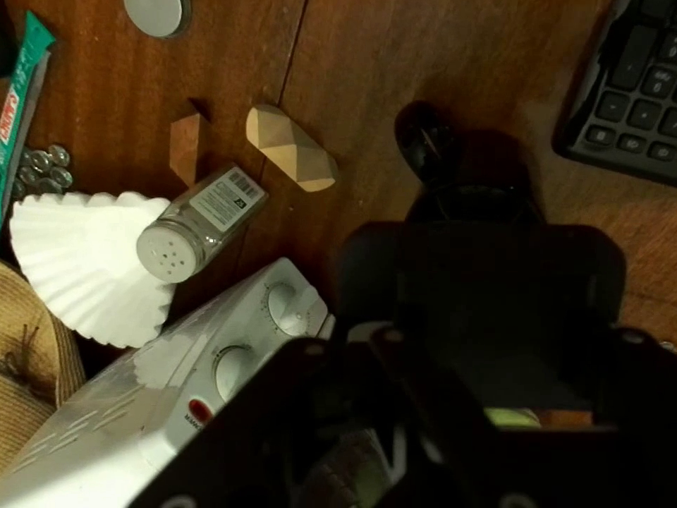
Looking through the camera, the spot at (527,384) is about 15 cm away.
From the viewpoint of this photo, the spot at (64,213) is 43 cm away.
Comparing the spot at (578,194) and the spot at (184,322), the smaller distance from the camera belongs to the spot at (578,194).
